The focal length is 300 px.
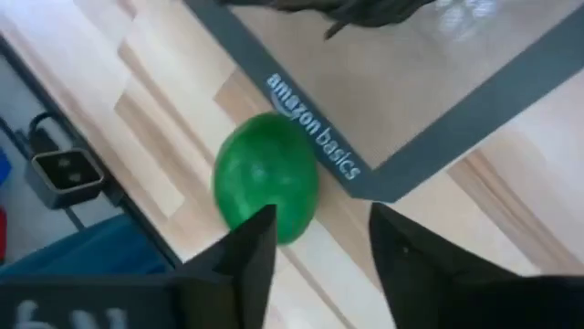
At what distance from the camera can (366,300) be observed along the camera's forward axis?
0.222 m

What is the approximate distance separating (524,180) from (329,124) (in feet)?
0.389

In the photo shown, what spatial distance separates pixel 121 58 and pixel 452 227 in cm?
29.8

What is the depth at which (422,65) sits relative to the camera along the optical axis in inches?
6.86

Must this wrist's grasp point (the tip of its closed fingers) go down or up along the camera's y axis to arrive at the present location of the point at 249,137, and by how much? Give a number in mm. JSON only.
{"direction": "up", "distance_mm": 36}

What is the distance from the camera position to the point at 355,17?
83 mm

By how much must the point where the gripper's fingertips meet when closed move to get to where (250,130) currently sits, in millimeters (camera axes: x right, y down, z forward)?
(-37, -41, 70)

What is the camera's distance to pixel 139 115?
0.269 metres

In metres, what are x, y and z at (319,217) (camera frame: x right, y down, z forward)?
(0.019, 0.037, 0.222)

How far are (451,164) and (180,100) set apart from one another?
8.28 inches

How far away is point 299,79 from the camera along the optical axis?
0.205m

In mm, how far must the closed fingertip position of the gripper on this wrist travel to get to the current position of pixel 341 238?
117

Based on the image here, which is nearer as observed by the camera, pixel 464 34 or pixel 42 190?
pixel 464 34

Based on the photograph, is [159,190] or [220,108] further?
[159,190]

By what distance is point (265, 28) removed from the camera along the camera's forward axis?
0.676 ft

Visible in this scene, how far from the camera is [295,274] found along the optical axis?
241 mm

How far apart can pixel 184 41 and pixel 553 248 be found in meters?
0.285

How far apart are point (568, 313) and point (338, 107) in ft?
0.565

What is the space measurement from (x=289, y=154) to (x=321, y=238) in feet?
0.276

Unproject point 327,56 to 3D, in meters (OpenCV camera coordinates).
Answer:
(0.021, -0.073, 0.194)

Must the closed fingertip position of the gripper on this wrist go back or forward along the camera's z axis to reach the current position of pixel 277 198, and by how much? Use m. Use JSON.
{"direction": "forward", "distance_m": 0.061}

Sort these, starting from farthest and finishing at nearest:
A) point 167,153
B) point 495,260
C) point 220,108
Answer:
point 167,153 > point 220,108 > point 495,260

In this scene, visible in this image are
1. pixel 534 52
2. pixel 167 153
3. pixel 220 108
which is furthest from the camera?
pixel 167 153

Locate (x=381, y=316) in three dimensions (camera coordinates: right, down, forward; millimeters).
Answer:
(65, 112, 220)

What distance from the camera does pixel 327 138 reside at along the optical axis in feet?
0.677

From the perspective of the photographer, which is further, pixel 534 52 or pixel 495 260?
pixel 495 260

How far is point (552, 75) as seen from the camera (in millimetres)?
152
